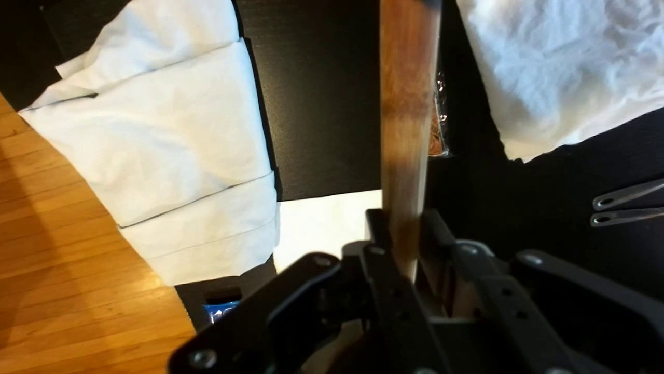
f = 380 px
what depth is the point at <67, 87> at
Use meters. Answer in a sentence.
From the viewpoint of this photo, the point at <67, 87> is 0.385 m away.
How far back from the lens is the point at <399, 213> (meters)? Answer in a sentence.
Seen from the camera, the point at <399, 213> lies at a depth of 0.156 m.
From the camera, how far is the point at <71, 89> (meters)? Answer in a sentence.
The z-distance from the camera to the point at <71, 89> is 0.386 m.
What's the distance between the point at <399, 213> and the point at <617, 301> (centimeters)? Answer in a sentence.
The direct distance between the point at <399, 213> and the point at <617, 301> works out to 7.6 cm.
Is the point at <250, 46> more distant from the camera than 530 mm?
no
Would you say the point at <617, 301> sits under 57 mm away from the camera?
no
